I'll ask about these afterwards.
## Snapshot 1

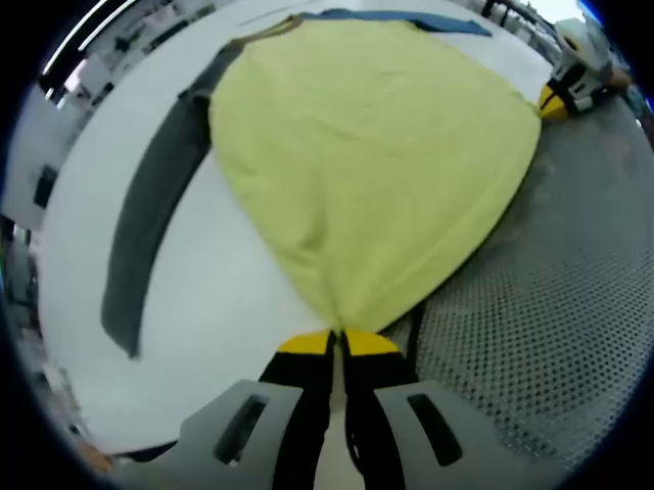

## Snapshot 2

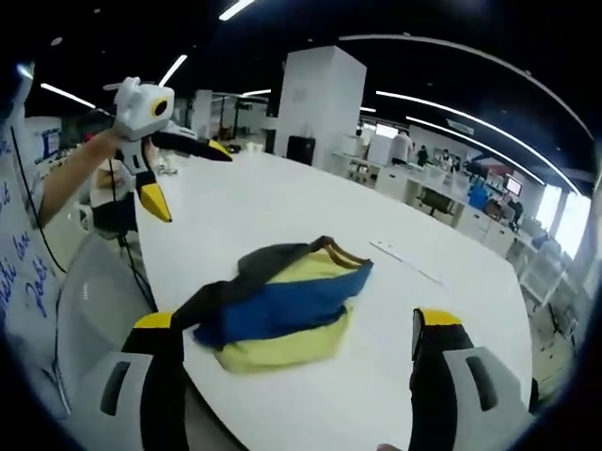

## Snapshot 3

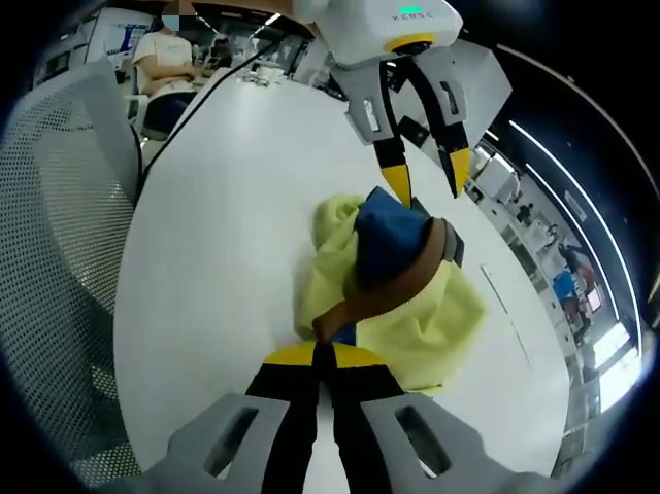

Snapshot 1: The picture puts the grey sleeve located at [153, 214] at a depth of 15.2 centimetres.
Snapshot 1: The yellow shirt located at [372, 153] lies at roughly 14.8 centimetres from the camera.
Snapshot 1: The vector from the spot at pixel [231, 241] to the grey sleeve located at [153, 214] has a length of 10.3 centimetres.
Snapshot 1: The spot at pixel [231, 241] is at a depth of 14.1 centimetres.
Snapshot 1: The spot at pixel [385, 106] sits 16.0 centimetres from the camera.
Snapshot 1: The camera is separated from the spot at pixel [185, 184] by 15.7 centimetres.
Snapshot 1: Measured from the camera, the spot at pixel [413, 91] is 16.5 centimetres away.
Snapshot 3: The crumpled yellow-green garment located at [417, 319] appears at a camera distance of 14.6 centimetres.
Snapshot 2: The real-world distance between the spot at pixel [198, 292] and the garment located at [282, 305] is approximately 15.3 centimetres.
